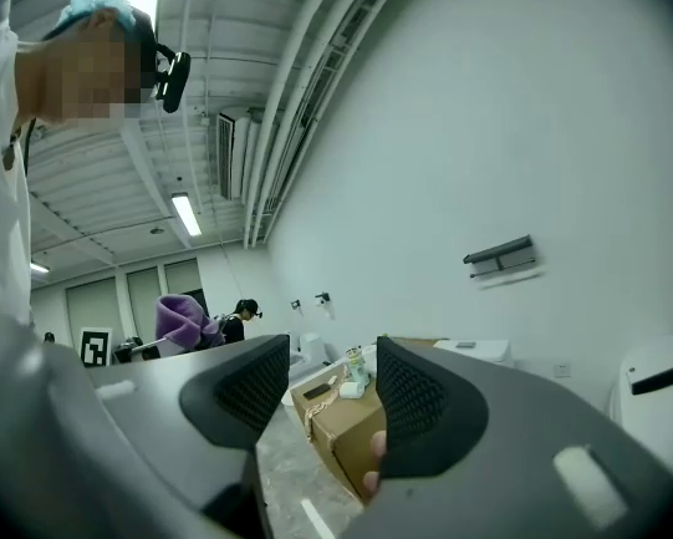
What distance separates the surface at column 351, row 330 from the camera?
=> About 192.6 centimeters.
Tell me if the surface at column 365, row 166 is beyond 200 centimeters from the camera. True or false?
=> False.
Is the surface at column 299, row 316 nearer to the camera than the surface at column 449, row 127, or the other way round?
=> The surface at column 449, row 127.
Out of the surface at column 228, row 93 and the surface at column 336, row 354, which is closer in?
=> The surface at column 228, row 93.
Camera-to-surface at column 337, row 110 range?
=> About 116.9 centimeters.
